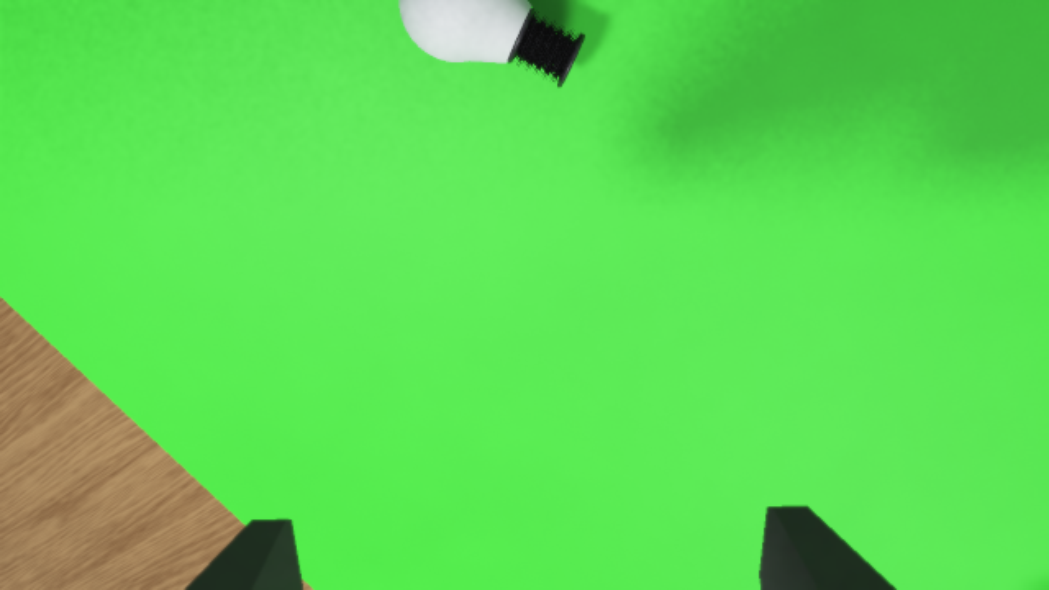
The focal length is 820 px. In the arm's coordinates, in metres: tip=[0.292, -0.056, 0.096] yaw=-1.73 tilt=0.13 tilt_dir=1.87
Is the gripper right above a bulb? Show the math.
Bulb: pixel (490, 33)
Going straight down, the gripper lands at: (575, 213)
Offset right in the picture ≈ -0.015 m
Offset up in the picture ≈ 0.043 m
Picture right, in the arm's axes = (cos(yaw), sin(yaw)) = (cos(-1.73), sin(-1.73)) = (-0.159, -0.987)
Picture up, in the arm's axes = (-sin(yaw), cos(yaw)) = (0.987, -0.159)
Move = offset right * picture right + offset up * picture up = -0.015 * (-0.159, -0.987) + 0.043 * (0.987, -0.159) = (0.045, 0.008) m
Goal = tip + move = (0.292, -0.056) + (0.045, 0.008) = (0.337, -0.048) m
Distance to move = sqrt(0.045^2 + 0.008^2) = 0.046 m
Lined up (within 0.02 m)? 0.046 >= 0.02, so no
